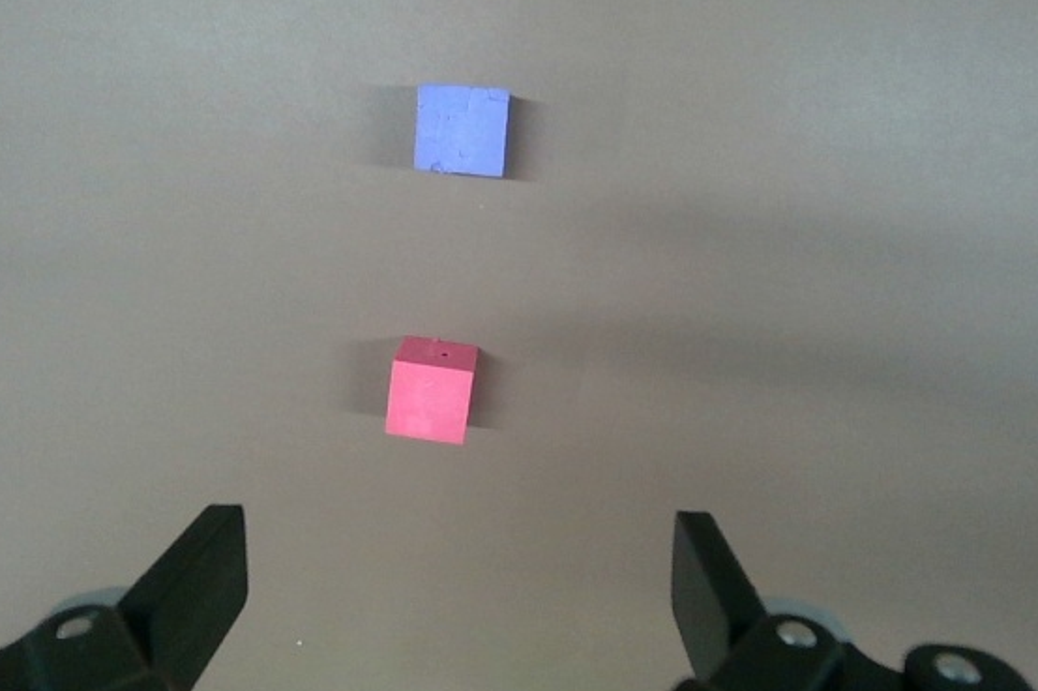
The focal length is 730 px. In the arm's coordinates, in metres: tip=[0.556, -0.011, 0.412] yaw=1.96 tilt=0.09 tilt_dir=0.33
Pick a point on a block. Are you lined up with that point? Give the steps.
Block: pixel (431, 367)
Spot straight below the gripper: (496, 263)
Offset right in the picture ≈ -0.048 m
Offset up in the picture ≈ -0.069 m
Picture right, in the arm's axes = (cos(yaw), sin(yaw)) = (cos(1.96), sin(1.96)) = (-0.379, 0.925)
Picture up, in the arm's axes = (-sin(yaw), cos(yaw)) = (-0.925, -0.379)
Move = offset right * picture right + offset up * picture up = -0.048 * (-0.379, 0.925) + (-0.069) * (-0.925, -0.379) = (0.082, -0.018) m
New position = tip + move = (0.556, -0.011) + (0.082, -0.018) = (0.638, -0.029) m
Length of the move = sqrt(0.082^2 + (-0.018)^2) = 0.084 m
Lined up (within 0.02 m)? 0.084 >= 0.02, so no
